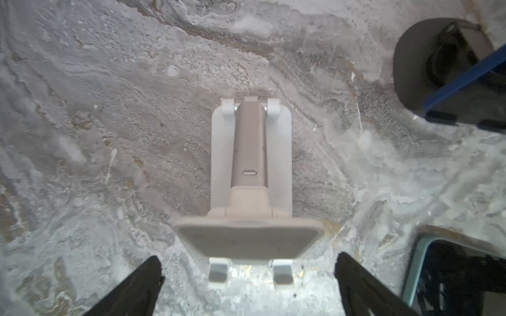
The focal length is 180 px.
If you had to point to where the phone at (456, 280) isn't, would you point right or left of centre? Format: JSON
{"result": "left"}
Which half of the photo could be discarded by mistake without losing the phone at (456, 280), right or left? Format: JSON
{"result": "left"}
